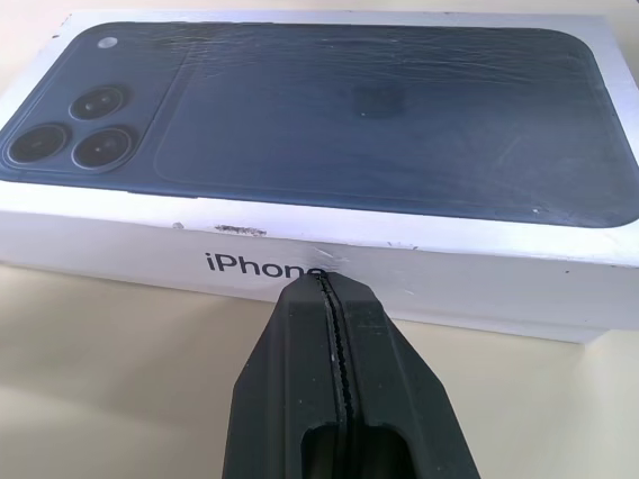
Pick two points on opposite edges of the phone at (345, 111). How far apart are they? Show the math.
Physical size ≈ 15.9 cm
Opposite edges: (35, 88), (624, 132)
Apparent size = √((624 - 35)² + (132 - 88)²) = 591 px
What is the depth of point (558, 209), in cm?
9.0
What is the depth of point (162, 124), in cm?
11.6
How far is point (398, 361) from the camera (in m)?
0.07
